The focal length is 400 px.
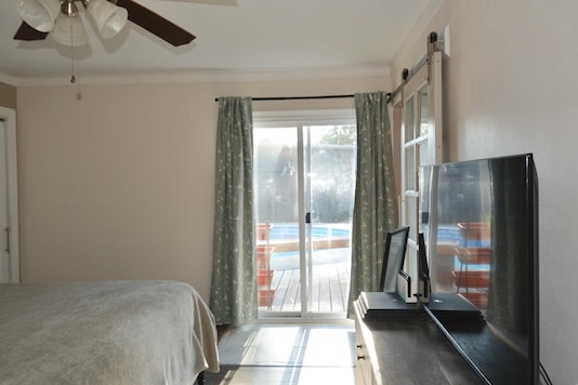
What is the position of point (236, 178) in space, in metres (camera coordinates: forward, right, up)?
(3.70, -0.49, 0.13)

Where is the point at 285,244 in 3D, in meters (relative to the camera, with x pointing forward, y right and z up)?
(3.94, -0.04, -0.52)

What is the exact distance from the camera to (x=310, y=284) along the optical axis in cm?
394

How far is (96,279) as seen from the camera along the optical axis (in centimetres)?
394

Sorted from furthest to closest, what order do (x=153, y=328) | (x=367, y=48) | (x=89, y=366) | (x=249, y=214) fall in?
1. (x=249, y=214)
2. (x=367, y=48)
3. (x=153, y=328)
4. (x=89, y=366)

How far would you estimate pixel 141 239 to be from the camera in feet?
12.9

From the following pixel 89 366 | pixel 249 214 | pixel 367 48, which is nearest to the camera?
pixel 89 366

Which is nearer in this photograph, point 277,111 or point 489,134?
point 489,134

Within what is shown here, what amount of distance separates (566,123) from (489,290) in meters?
0.50

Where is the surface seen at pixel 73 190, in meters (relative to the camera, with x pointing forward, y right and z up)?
(3.96, -2.17, 0.02)

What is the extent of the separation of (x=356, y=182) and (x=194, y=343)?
2.02m

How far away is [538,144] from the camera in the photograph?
1.23 metres

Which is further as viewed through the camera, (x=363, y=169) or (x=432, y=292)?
(x=363, y=169)

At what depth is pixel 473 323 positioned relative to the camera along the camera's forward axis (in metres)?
1.21

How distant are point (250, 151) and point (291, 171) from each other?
0.47m

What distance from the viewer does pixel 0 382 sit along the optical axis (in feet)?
4.47

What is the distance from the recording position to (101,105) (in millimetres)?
3905

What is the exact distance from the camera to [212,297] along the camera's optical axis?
375 centimetres

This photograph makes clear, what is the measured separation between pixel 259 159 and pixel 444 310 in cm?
272

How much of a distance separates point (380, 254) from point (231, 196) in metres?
1.48

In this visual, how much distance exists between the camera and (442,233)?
150 cm

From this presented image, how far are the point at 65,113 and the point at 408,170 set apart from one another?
11.0 feet

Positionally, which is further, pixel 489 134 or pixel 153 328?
pixel 153 328
